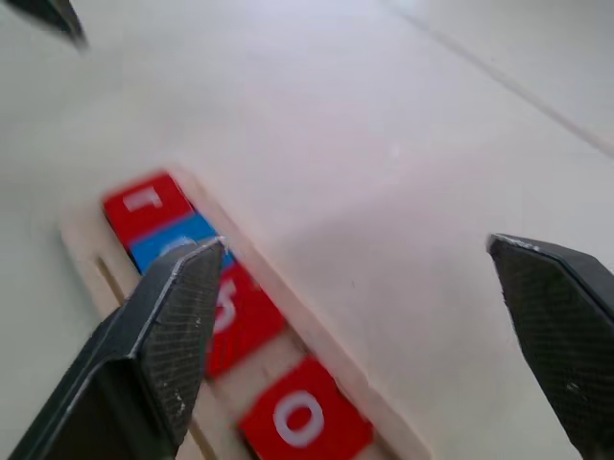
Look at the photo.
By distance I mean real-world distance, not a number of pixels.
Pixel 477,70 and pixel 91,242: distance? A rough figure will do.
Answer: 25 centimeters
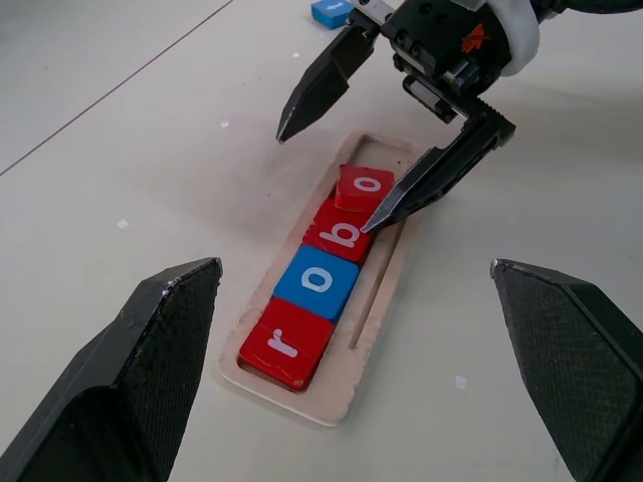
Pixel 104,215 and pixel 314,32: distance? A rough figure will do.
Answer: 22 centimeters
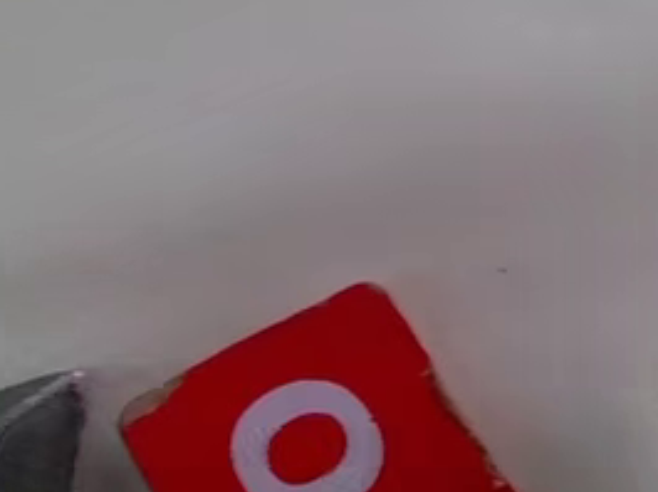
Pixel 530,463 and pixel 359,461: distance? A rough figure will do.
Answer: 2 centimeters
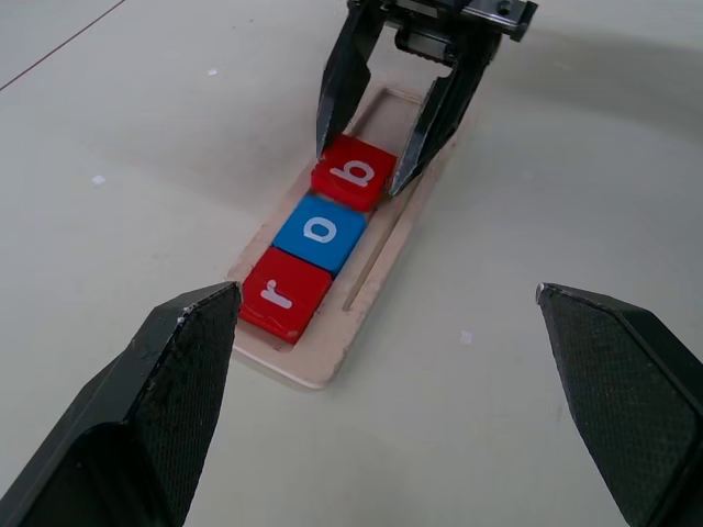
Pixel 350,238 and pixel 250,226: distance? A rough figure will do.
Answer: 5 centimeters
